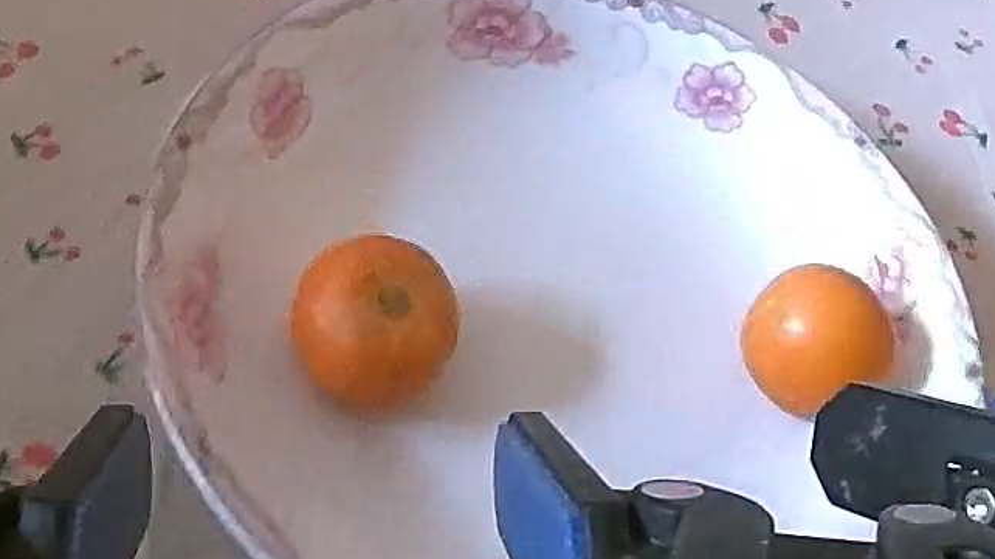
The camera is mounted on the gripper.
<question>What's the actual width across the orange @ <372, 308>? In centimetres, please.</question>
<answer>About 3.3 cm.</answer>
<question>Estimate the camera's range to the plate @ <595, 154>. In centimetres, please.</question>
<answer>The depth is 28.2 cm.</answer>
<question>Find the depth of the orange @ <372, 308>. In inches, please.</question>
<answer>8.8 in, roughly.</answer>
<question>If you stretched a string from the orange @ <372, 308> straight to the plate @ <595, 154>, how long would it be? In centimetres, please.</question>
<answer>About 8.7 cm apart.</answer>
